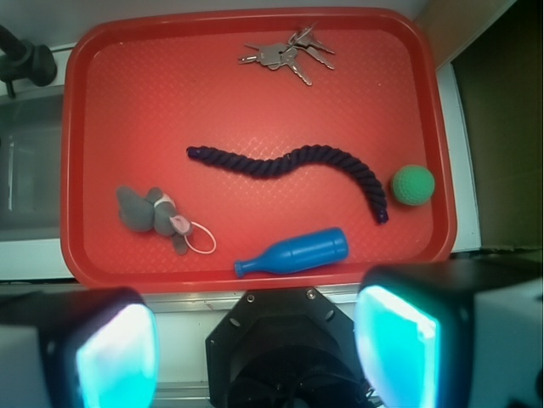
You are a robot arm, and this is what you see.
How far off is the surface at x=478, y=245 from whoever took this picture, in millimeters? 342
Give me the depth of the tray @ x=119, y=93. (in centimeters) 34
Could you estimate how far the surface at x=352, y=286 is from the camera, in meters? 0.32
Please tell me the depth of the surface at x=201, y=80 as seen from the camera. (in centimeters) 35
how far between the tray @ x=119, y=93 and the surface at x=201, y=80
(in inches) 4
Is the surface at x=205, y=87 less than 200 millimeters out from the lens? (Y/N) N
